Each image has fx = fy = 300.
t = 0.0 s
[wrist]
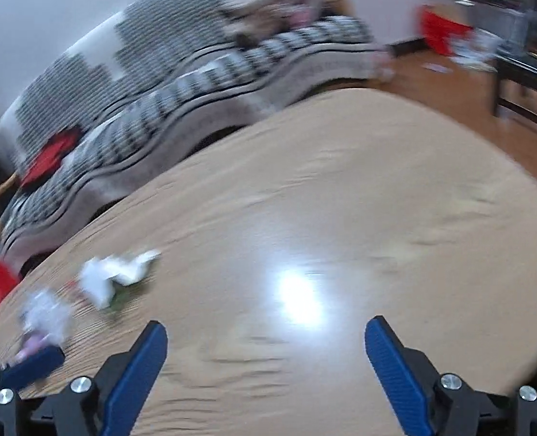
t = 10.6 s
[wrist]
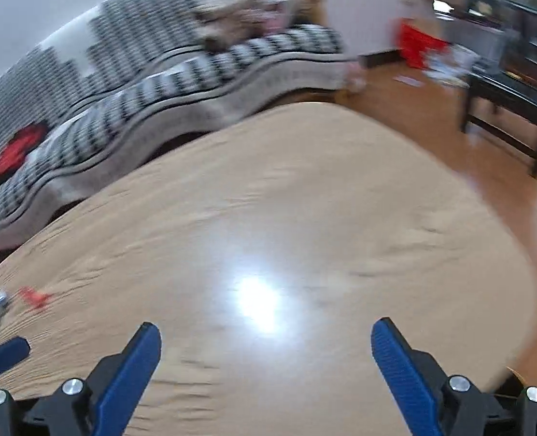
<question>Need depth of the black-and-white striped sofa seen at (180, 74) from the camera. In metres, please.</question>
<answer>Its depth is about 0.818 m.</answer>
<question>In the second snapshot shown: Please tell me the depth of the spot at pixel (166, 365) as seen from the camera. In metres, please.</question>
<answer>It's about 0.223 m away.</answer>
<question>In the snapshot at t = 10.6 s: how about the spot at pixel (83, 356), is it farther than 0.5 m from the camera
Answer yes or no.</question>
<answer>no</answer>
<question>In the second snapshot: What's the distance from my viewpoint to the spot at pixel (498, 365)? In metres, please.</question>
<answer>Estimated at 0.149 m.</answer>
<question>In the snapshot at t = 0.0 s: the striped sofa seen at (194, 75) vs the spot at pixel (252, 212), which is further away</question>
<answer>The striped sofa seen at (194, 75) is more distant.</answer>
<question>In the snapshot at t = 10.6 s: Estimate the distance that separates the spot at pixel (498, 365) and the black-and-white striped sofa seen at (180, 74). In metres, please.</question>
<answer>0.976 m or so.</answer>
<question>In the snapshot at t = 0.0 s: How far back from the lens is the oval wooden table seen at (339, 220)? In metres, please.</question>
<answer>Close to 0.291 m.</answer>
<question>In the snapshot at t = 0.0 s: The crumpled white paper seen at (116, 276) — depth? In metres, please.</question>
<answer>Roughly 0.348 m.</answer>
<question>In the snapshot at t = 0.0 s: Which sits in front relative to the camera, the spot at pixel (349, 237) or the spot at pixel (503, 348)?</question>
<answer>That's the spot at pixel (503, 348).</answer>
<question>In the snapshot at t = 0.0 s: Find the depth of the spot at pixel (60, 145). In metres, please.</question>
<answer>1.042 m.</answer>
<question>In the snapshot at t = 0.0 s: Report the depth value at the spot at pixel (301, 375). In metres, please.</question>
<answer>Maybe 0.198 m.</answer>
